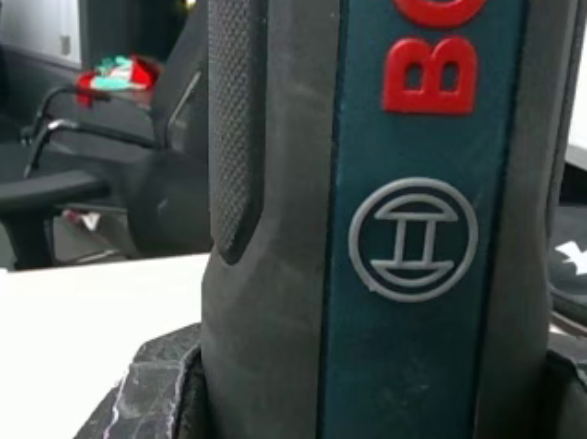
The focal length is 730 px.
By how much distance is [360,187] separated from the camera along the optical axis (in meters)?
0.063

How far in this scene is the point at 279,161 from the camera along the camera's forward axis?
0.209ft

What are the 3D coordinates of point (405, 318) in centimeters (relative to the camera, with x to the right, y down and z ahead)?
(1.0, 0.9, 6.6)

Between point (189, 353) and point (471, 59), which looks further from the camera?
point (189, 353)

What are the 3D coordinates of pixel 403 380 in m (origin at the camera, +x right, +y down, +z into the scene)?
(0.010, 0.015, 0.067)

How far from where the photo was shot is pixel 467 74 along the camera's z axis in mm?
61

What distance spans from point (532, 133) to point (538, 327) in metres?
0.020

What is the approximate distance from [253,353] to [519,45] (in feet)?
0.120

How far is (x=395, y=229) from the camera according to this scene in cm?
6.4

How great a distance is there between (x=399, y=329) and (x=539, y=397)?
0.023 meters

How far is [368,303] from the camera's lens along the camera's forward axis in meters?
0.065

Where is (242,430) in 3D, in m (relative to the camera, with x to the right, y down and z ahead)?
(-0.005, 0.021, 0.072)

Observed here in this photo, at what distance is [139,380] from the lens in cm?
7.6

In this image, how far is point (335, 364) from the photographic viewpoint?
6.7 cm

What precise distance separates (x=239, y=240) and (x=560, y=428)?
3.9 cm

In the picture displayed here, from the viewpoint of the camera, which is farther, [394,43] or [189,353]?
[189,353]

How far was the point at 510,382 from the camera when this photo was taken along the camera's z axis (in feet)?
0.234

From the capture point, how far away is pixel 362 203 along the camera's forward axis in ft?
0.207
